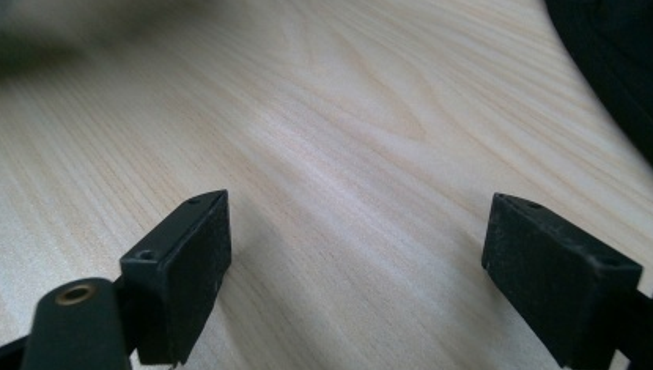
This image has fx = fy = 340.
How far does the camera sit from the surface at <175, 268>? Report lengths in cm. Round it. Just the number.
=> 6
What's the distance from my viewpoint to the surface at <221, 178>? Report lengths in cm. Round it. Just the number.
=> 12
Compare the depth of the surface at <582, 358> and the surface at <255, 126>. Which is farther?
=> surface at <255, 126>
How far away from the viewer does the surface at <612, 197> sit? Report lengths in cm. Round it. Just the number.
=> 12
